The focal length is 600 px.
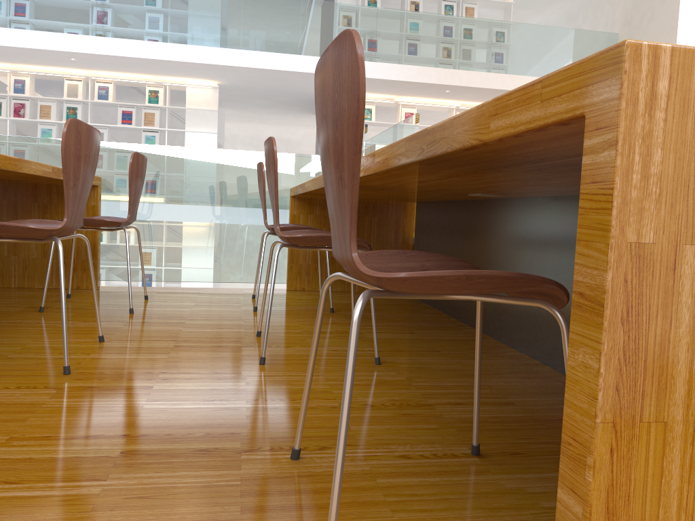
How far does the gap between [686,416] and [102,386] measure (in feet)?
4.58

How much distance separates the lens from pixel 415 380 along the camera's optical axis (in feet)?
5.67

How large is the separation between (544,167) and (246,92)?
921cm

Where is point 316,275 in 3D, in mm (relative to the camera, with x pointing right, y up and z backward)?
(-185, -91, -3596)

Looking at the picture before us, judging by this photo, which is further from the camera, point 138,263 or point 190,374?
point 138,263

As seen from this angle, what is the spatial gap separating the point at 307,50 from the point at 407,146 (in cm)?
759

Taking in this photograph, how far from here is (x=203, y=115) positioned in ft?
29.6

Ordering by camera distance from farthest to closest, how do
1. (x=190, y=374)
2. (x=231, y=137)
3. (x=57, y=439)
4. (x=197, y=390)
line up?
(x=231, y=137) → (x=190, y=374) → (x=197, y=390) → (x=57, y=439)

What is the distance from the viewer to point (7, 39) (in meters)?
7.39

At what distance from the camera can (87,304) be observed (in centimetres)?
275

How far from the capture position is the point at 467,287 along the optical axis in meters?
0.77

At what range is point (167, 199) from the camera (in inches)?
134

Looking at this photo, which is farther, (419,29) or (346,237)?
(419,29)

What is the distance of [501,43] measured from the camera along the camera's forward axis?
859 cm

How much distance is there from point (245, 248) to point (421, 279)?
288 cm

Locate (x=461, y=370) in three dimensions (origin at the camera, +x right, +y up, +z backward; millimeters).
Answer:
(354, -342, -1864)

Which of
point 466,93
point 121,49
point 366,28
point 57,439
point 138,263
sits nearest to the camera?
point 57,439

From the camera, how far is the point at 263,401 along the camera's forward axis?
1.47 metres

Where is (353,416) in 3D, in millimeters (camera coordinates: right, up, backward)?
(13, -361, -1396)

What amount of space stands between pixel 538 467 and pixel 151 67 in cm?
822

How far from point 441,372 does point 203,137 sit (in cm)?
793

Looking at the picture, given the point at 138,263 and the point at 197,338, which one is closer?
the point at 197,338

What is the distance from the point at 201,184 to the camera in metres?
3.46
